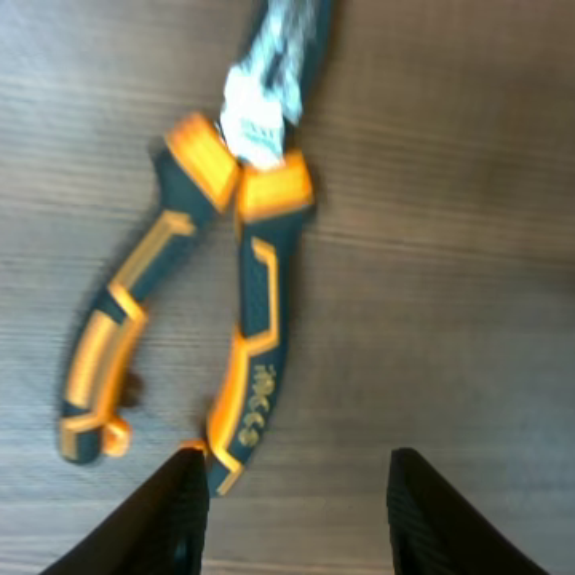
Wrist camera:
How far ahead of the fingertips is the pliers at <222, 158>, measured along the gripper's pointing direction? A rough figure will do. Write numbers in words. Two inches
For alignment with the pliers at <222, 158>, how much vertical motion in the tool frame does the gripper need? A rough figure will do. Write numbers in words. Two inches up
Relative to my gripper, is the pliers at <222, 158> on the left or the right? Left
